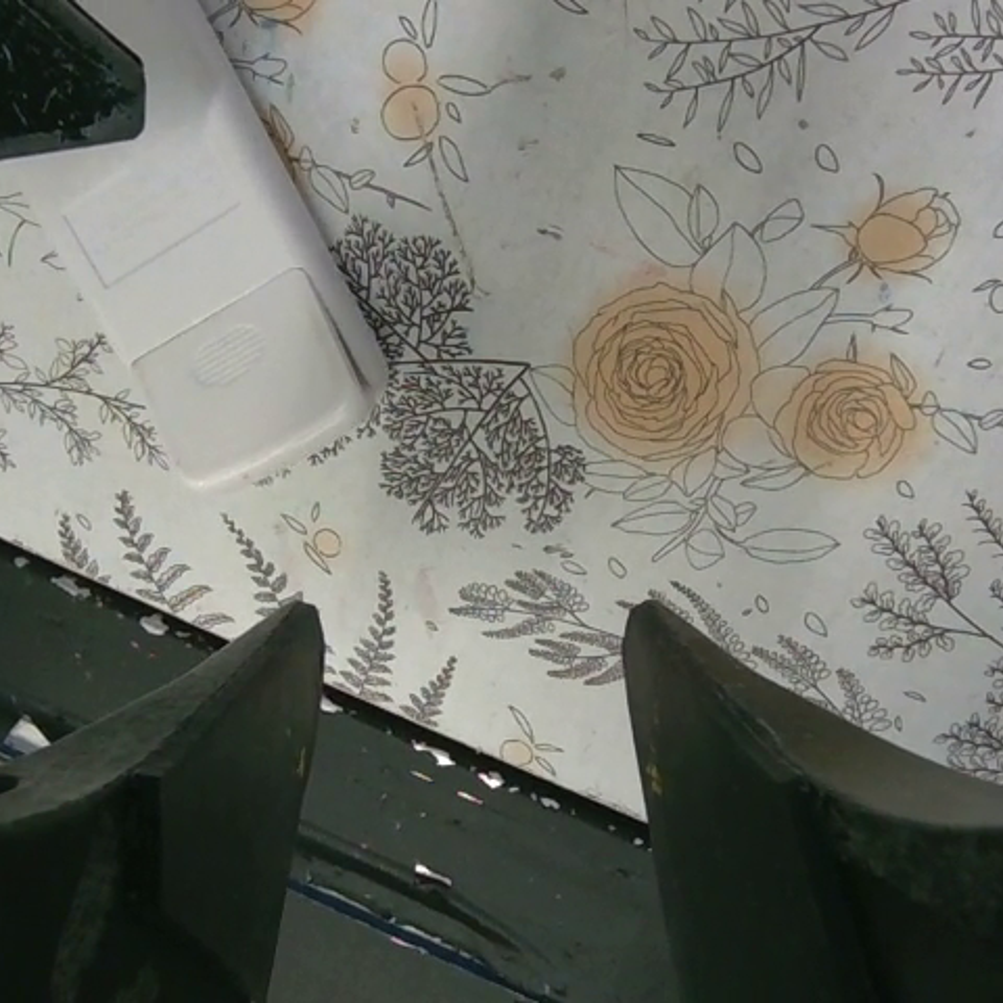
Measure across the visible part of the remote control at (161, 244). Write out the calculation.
Actual span ≈ 5.2 cm
Edges: (84, 287), (288, 177)
Span in pixels = sqrt((288 - 84)^2 + (287 - 177)^2) = 232 px
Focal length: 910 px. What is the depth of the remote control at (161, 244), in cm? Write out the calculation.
Distance = focal length * actual span / span in pixels = 910 * 5.2 / 232 = 20.4 cm
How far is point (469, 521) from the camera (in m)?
0.219
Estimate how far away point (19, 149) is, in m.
0.147
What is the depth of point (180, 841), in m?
0.080
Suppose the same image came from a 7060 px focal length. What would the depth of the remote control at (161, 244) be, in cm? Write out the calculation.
Distance = focal length * actual span / span in pixels = 7060 * 5.2 / 232 = 158.2 cm
